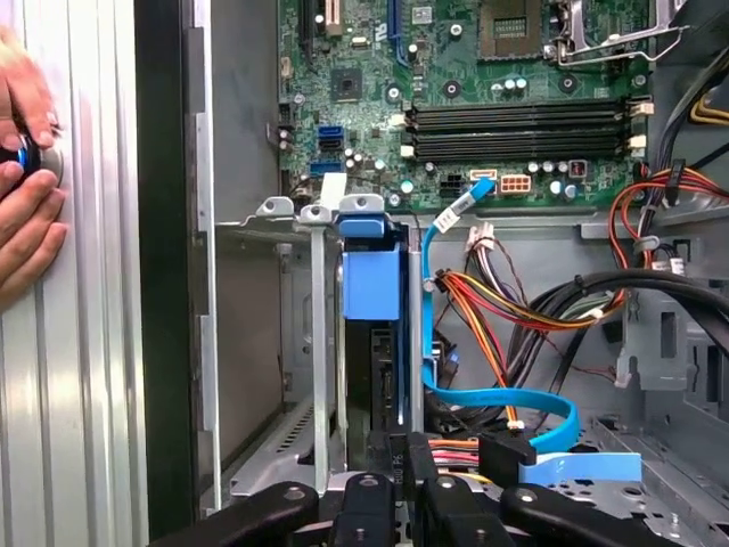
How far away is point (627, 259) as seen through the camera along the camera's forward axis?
28.3cm

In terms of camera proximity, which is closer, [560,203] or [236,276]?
[236,276]

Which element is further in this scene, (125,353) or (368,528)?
(125,353)

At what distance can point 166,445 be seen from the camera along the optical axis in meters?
0.168

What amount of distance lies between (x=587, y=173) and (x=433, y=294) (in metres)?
0.127

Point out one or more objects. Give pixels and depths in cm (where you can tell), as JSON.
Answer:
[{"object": "disk", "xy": [371, 365], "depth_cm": 17.8}, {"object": "flat blue data cable", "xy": [501, 400]}]

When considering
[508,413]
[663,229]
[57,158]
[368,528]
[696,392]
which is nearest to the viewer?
[368,528]

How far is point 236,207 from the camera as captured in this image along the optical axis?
0.250 metres

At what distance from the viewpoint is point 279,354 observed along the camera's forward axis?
0.325m

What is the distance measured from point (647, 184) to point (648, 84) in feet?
0.251

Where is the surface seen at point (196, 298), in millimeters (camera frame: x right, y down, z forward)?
(-64, 7, 170)

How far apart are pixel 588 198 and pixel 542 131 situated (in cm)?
5.3

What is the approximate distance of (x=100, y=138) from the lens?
1.164 ft

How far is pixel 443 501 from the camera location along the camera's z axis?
3.99 inches

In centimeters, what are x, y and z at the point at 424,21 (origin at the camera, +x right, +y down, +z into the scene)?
(4.0, -17.4, 30.1)

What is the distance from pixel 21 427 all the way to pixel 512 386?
395 millimetres

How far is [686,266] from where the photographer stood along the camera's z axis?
249 mm

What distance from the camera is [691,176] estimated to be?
0.825 ft
